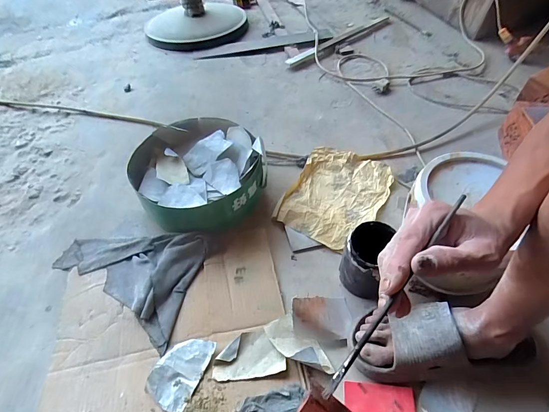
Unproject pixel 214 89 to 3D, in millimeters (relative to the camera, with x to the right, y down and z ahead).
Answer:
(-184, -358, 997)

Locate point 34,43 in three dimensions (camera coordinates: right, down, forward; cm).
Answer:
(-93.6, -63.3, 126.9)

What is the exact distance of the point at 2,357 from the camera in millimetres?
530

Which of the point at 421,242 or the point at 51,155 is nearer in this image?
the point at 421,242

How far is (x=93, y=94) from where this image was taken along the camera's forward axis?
3.299 ft

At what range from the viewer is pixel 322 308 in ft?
1.737

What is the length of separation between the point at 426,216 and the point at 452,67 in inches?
36.89

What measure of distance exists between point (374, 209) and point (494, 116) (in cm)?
45.9

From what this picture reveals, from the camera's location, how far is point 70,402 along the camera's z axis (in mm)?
477

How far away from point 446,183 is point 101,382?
2.013 feet

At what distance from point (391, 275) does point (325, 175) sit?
517mm

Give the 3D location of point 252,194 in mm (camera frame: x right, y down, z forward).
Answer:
(-44, -23, 657)

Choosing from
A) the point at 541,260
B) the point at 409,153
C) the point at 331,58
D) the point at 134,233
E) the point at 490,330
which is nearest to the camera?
the point at 541,260

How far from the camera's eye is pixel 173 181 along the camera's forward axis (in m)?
0.685

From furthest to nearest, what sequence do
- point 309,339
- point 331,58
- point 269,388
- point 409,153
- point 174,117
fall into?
point 331,58 → point 174,117 → point 409,153 → point 309,339 → point 269,388

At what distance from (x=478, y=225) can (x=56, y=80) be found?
126.2 cm

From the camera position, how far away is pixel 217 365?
1.638ft

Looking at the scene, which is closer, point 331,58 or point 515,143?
point 515,143

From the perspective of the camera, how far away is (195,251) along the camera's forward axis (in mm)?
618

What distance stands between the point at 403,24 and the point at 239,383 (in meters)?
1.249

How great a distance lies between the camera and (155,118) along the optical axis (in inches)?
35.38

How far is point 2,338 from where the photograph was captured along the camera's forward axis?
21.65 inches

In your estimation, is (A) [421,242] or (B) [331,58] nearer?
(A) [421,242]
